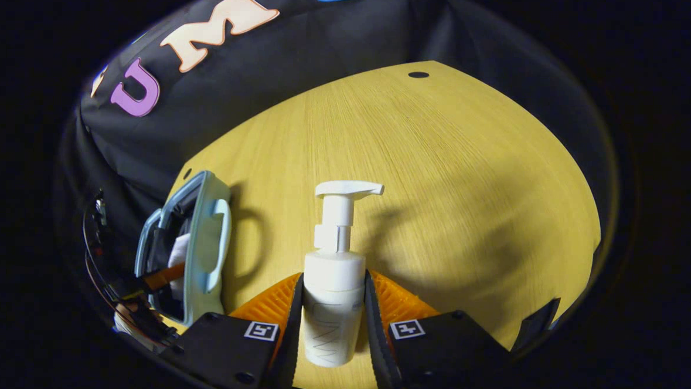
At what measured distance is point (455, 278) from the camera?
0.139 m

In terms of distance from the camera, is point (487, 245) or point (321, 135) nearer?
point (487, 245)

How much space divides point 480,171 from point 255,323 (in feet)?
0.871

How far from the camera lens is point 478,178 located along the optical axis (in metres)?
0.186

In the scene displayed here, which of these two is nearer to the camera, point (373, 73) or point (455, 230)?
point (455, 230)

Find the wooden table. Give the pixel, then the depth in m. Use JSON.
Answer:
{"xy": [428, 159], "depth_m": 0.225}

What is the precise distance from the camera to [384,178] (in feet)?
0.758

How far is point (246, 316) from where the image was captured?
6.8 centimetres

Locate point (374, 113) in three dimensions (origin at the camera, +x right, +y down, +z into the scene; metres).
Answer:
(0.057, -0.172, 0.319)

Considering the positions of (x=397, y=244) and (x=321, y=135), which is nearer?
(x=397, y=244)

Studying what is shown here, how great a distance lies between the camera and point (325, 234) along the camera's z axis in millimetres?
126

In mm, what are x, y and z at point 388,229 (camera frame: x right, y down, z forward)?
(46, 42, 193)

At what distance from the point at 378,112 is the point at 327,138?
0.372ft

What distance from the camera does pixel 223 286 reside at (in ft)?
0.701

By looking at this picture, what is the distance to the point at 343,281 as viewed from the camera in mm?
109

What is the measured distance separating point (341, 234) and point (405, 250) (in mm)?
86

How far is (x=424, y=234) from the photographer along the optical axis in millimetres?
176

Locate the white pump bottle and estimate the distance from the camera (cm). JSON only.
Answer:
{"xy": [334, 288], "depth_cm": 10.7}

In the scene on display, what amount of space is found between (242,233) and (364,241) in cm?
19.5
